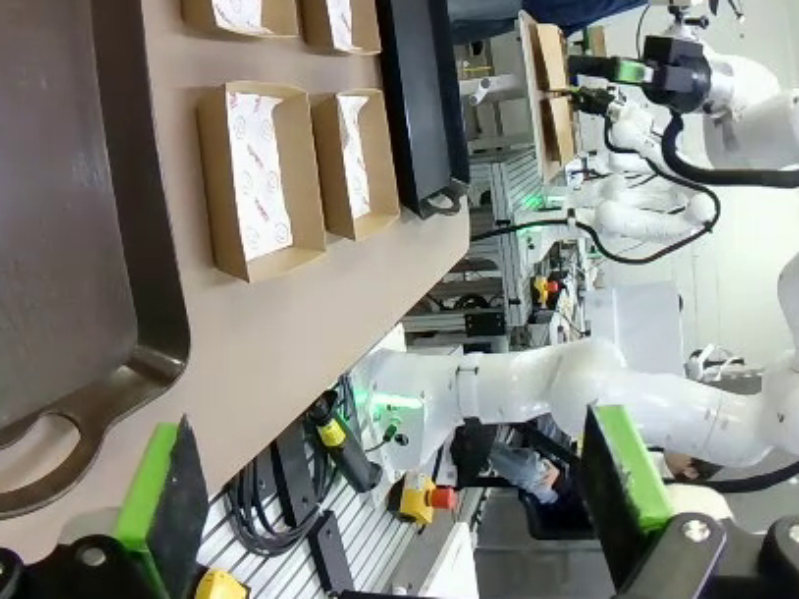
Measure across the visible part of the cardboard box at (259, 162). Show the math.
Actual size ≈ 15.4 cm
Edges: (250, 84), (273, 275)
Size in the image = √((273 - 250)² + (275 - 84)²) = 192 px
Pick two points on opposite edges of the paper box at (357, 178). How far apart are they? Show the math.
Actual size ≈ 15.0 cm
Edges: (345, 93), (366, 237)
Size in the image = √((366 - 345)² + (237 - 93)²) = 146 px
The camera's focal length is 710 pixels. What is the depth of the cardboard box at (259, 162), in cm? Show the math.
Distance = focal length × actual size / size in the image = 710 × 15.4 / 192 = 56.9 cm
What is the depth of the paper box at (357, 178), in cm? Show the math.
Distance = focal length × actual size / size in the image = 710 × 15.0 / 146 = 72.9 cm
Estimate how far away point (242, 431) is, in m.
0.503
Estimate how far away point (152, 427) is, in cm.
40.7
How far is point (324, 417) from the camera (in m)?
0.897
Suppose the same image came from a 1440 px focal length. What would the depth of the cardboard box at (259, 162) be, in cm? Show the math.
Distance = focal length × actual size / size in the image = 1440 × 15.4 / 192 = 115.5 cm
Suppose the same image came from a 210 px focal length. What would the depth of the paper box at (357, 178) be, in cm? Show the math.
Distance = focal length × actual size / size in the image = 210 × 15.0 / 146 = 21.6 cm
